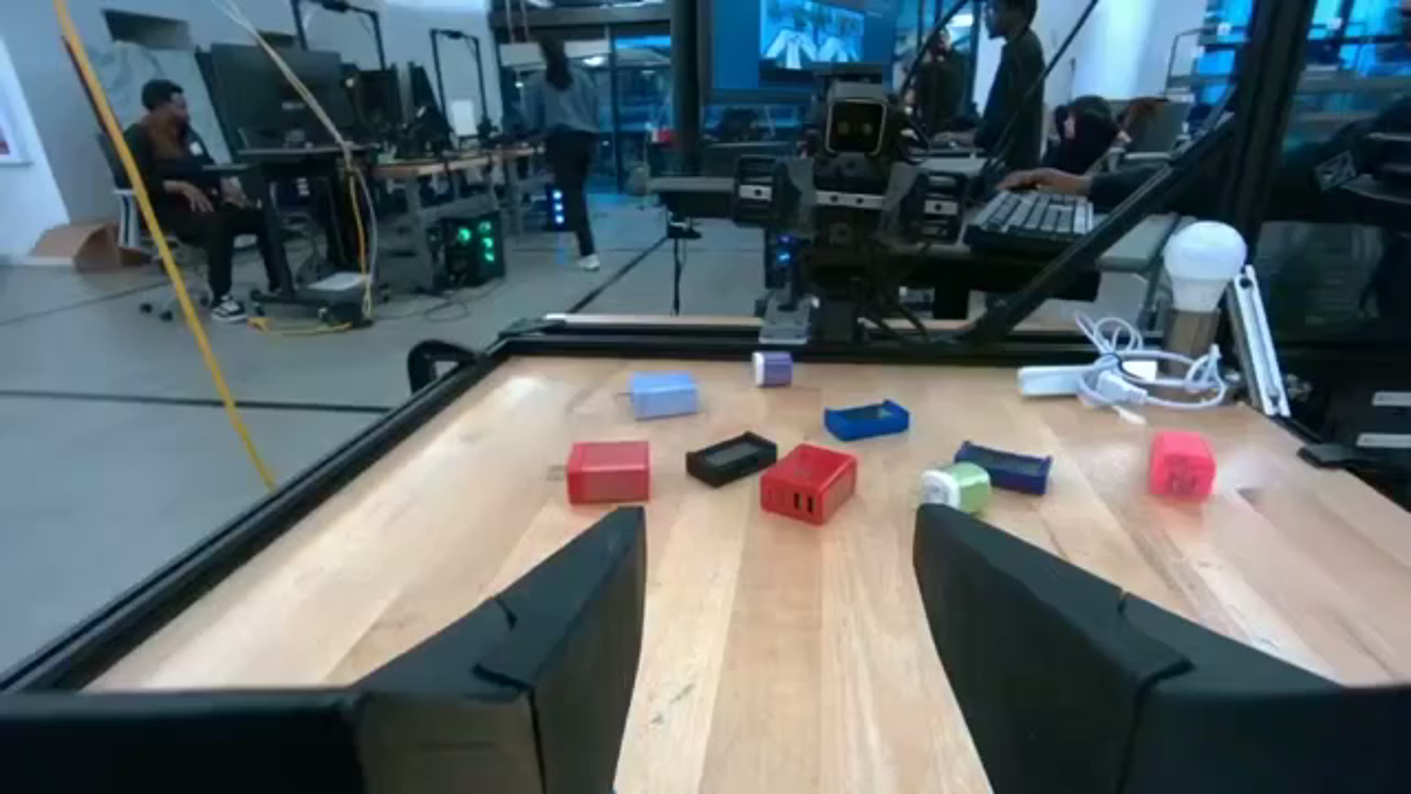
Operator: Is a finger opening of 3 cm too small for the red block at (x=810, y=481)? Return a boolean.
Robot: true
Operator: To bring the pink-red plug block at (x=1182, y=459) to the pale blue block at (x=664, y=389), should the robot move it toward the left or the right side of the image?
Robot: left
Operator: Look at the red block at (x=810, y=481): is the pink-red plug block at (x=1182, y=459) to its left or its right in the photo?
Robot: right
